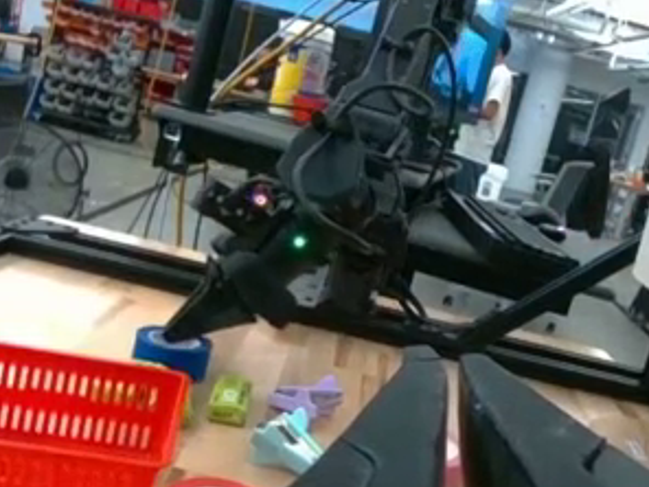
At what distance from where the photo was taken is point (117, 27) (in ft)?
12.919

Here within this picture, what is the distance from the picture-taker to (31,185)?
10.623 feet

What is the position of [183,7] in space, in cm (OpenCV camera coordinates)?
(-75.7, -127.7, 395.4)

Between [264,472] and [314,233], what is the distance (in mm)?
177

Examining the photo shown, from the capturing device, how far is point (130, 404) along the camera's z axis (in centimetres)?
45.9

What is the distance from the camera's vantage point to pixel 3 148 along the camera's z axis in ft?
10.540

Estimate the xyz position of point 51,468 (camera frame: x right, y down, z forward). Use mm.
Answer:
(-135, 112, 362)

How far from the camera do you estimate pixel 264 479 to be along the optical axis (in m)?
0.465

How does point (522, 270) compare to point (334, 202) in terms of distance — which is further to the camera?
point (522, 270)

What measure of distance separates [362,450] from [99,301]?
0.630 m

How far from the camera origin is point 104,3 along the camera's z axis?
3.918m

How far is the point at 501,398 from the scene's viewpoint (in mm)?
86

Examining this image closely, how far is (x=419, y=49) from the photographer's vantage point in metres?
0.614

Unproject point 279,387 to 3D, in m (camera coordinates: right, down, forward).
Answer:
(-0.035, 0.117, 0.582)

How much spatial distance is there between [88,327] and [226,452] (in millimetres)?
196

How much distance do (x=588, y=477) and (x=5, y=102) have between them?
12.505 feet

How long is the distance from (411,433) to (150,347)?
0.497m

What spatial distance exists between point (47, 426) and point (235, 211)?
192 millimetres

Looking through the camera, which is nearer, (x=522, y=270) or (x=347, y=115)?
(x=347, y=115)

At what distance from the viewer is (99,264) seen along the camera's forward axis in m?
0.743
